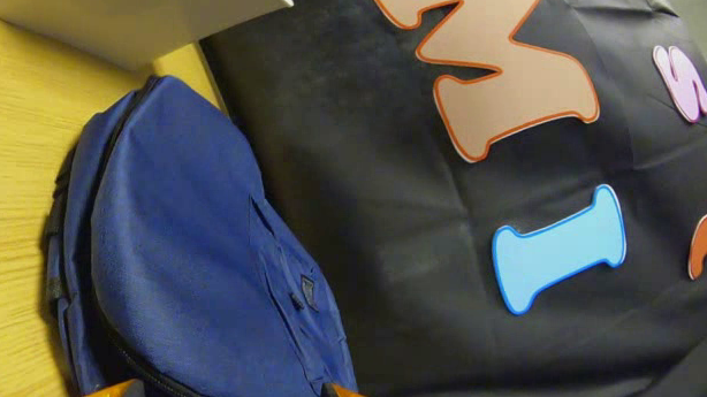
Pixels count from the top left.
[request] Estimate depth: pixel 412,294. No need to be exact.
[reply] 59cm
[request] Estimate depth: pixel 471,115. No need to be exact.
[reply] 56cm
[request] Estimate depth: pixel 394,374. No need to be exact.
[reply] 61cm
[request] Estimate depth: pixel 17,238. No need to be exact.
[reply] 13cm
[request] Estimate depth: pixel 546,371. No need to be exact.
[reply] 59cm
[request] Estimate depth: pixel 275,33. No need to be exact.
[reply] 57cm
